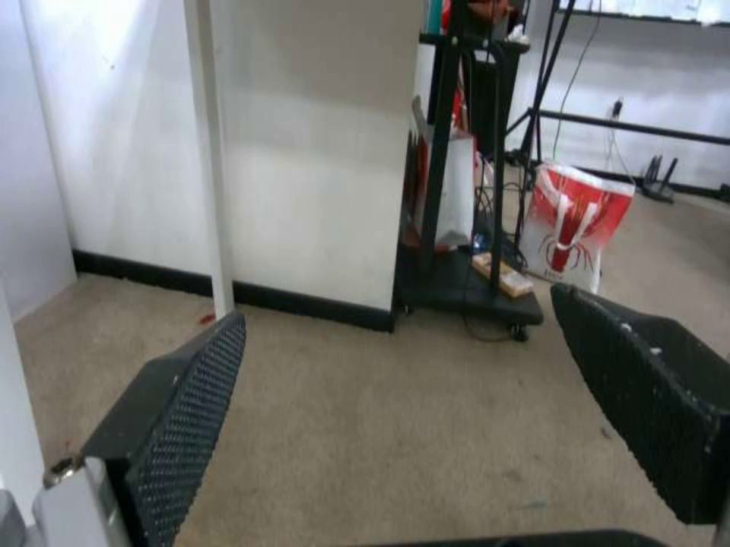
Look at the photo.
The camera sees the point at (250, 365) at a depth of 32.9 inches.
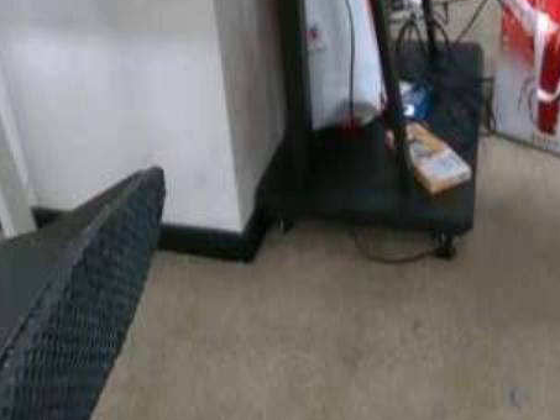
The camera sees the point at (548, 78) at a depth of 47.3 inches.
